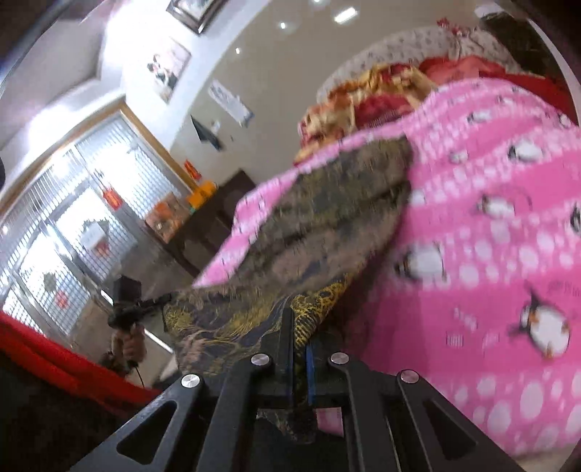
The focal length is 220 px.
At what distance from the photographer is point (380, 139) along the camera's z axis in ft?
1.34

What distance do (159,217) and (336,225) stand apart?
237.4 cm

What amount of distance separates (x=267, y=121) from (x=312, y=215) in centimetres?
148.4

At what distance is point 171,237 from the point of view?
1984mm

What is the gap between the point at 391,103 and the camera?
2.225ft

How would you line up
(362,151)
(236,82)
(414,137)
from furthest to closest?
(236,82), (362,151), (414,137)

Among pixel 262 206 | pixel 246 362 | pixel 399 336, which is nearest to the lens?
pixel 246 362

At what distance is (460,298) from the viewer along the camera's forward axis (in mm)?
135

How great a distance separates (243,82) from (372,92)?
3.744 ft

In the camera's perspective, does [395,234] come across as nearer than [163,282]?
Yes

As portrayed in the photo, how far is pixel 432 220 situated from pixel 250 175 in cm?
207.9

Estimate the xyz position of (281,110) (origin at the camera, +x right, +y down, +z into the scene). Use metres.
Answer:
(-0.074, -1.084, 1.413)

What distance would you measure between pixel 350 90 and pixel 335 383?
112.5 centimetres

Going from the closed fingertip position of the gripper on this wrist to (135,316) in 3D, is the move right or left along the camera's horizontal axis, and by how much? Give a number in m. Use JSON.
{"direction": "left", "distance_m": 0.355}

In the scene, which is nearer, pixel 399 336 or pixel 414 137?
pixel 399 336

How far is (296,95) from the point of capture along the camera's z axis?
126.9 centimetres

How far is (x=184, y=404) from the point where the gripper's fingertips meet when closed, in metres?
0.08

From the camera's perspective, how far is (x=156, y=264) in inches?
86.17

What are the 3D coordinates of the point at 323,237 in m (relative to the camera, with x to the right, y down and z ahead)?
(0.052, -0.030, 0.361)

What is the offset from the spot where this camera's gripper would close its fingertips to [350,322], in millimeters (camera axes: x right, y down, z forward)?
(54, 25, 69)

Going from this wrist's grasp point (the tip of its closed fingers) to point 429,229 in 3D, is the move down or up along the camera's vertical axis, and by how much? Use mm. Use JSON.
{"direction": "up", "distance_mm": 65}

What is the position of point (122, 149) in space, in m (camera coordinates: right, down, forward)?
(-2.105, -1.326, 1.966)

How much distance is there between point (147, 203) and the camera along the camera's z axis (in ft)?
7.16

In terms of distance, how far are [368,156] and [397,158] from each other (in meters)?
0.09

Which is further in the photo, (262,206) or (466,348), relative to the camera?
(262,206)

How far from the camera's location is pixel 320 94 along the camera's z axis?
39.48 inches

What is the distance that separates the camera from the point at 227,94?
1.46m
